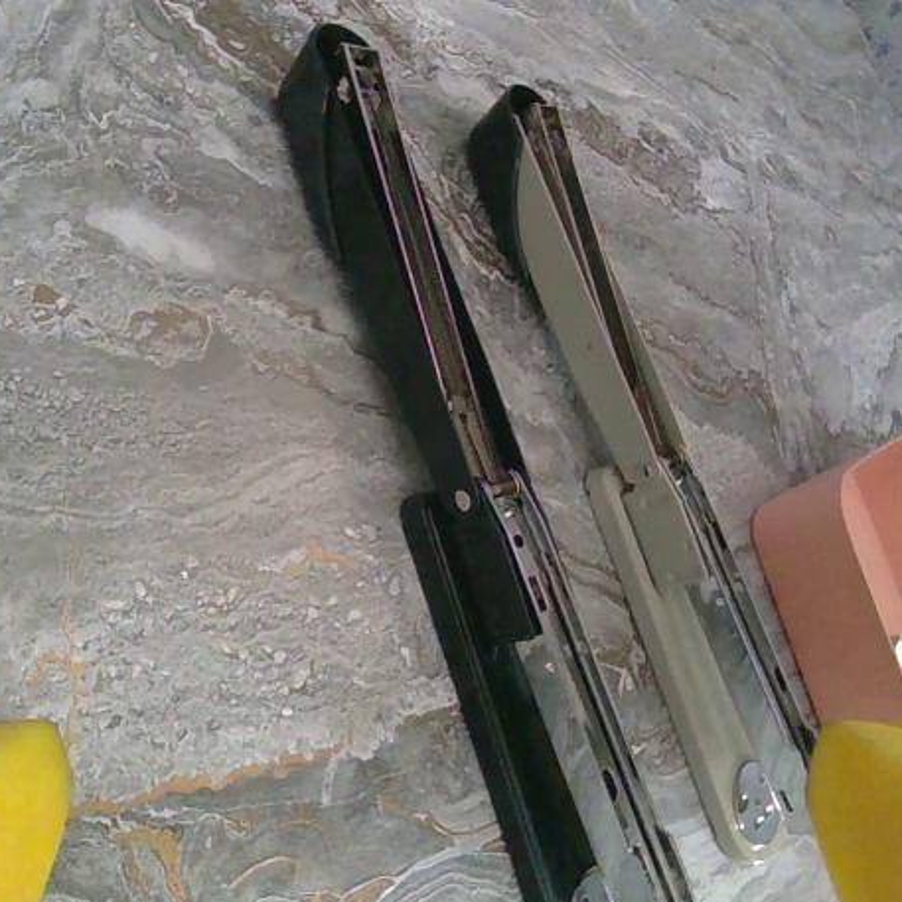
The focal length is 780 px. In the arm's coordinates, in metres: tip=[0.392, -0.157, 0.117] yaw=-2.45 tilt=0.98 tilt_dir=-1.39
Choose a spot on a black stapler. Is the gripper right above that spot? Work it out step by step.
Black stapler: at (456, 494)
Spot straight below the gripper: (169, 768)
Gap right in the picture: about 0.064 m
Gap up in the picture: about 0.071 m
Picture right, in the arm's axes = (cos(yaw), sin(yaw)) = (cos(-2.45), sin(-2.45)) = (-0.770, -0.638)
Picture up, in the arm's axes = (-sin(yaw), cos(yaw)) = (0.638, -0.770)
Move = gap right * picture right + gap up * picture up = 0.064 * (-0.770, -0.638) + 0.071 * (0.638, -0.770) = (-0.004, -0.096) m
Target = tip + move = (0.392, -0.157) + (-0.004, -0.096) = (0.388, -0.253) m
Length of the move = sqrt((-0.004)^2 + (-0.096)^2) = 0.096 m
Lined up (within 0.02 m)? 0.096 >= 0.02, so no
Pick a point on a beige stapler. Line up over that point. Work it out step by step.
Beige stapler: at (654, 514)
Spot straight below the gripper: (169, 768)
Gap right in the picture: about 0.153 m
Gap up in the picture: about 0.083 m
Picture right, in the arm's axes = (cos(yaw), sin(yaw)) = (cos(-2.45), sin(-2.45)) = (-0.770, -0.638)
Picture up, in the arm's axes = (-sin(yaw), cos(yaw)) = (0.638, -0.770)
Move = gap right * picture right + gap up * picture up = 0.153 * (-0.770, -0.638) + 0.083 * (0.638, -0.770) = (-0.065, -0.162) m
Target = tip + move = (0.392, -0.157) + (-0.065, -0.162) = (0.327, -0.319) m
Length of the move = sqrt((-0.065)^2 + (-0.162)^2) = 0.175 m
Lined up before moving (within 0.02 m)? 0.175 >= 0.02, so no
